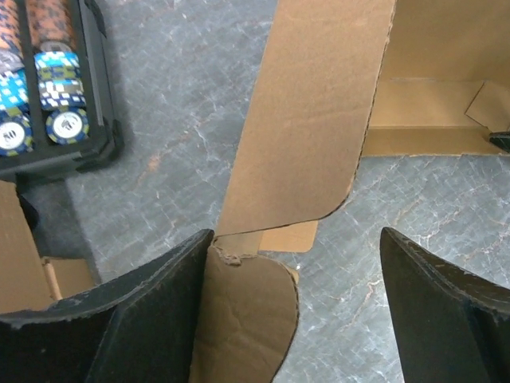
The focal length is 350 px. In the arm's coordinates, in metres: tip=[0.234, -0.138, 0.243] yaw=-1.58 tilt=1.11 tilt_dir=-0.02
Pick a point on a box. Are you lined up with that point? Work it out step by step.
Box: at (470, 56)
Where the gripper would land, going straight down: (292, 256)
Offset right in the image ≈ 0.182 m
Offset up in the image ≈ 0.199 m
Image right, in the arm's axes = (cos(yaw), sin(yaw)) = (cos(-1.58), sin(-1.58)) = (-0.009, -1.000)
Image up, in the arm's axes = (-sin(yaw), cos(yaw)) = (1.000, -0.009)
Move = offset right × image right + offset up × image up = 0.182 × (-0.009, -1.000) + 0.199 × (1.000, -0.009) = (0.197, -0.184) m
Target = tip + move = (0.234, -0.138) + (0.197, -0.184) = (0.431, -0.322) m
Distance to move = √(0.197² + (-0.184)²) = 0.270 m
Lined up (within 0.02 m)? 0.270 ≥ 0.02, so no
